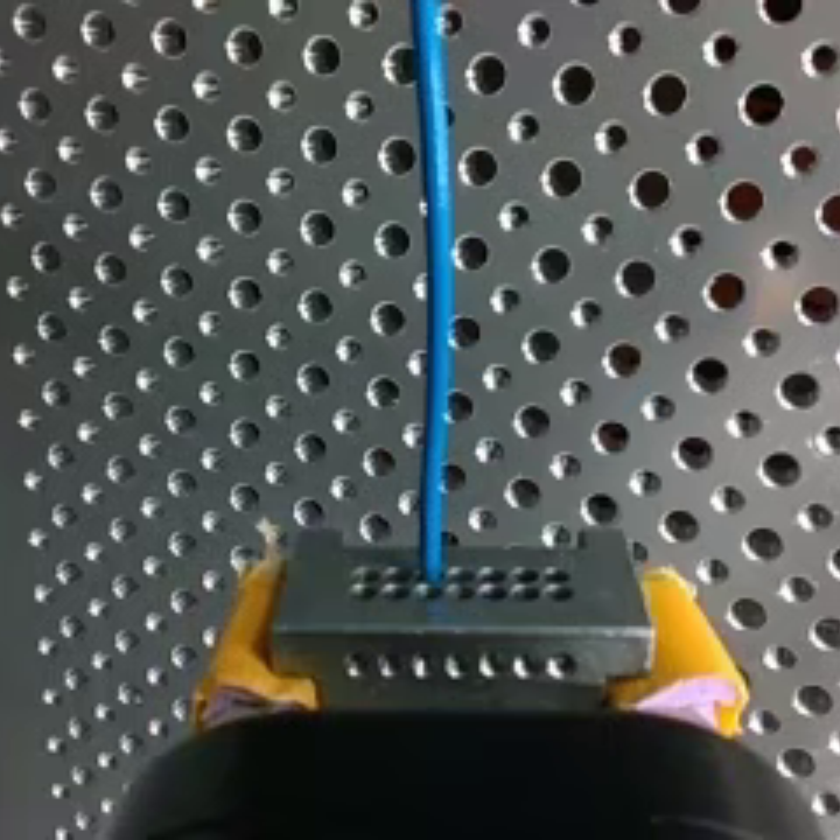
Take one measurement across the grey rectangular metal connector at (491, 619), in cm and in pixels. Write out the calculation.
Physical span ≈ 4.1 cm
Edges: (278, 619), (649, 619)
Span in the image = 649 - 278 = 371 px
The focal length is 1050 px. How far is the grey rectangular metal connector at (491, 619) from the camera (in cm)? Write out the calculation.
Depth = focal length × physical span / span in the image = 1050 × 4.1 / 371 = 11.6 cm
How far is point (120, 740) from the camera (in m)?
0.354
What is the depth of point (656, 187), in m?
0.238
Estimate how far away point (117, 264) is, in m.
0.290
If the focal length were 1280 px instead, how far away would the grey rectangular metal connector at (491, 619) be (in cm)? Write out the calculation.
Depth = focal length × physical span / span in the image = 1280 × 4.1 / 371 = 14.1 cm
